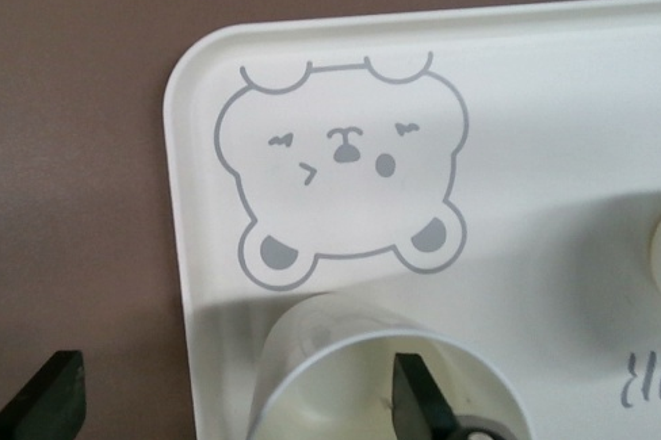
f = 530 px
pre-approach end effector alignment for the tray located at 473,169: right 3.7 inches; up 2.5 inches
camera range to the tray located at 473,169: 8.5 inches
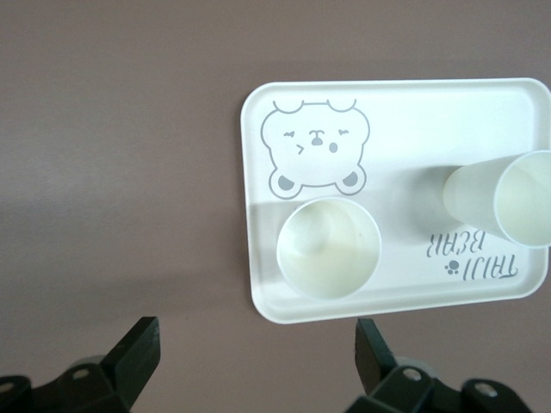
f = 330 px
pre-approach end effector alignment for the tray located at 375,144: right 4.1 inches; up 4.4 inches
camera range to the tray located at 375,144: 12.5 inches
